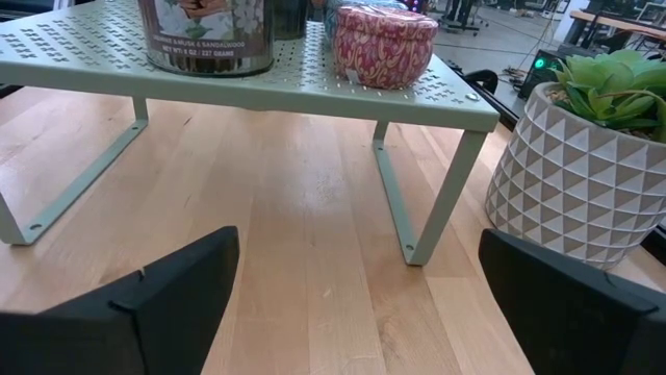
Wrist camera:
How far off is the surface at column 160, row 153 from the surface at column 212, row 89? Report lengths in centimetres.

21.4 cm

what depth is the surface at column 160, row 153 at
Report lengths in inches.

14.0 in

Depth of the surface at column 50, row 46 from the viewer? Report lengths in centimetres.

19.3 cm

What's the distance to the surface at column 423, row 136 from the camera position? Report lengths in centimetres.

47.6 cm

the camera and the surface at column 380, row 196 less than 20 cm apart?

no

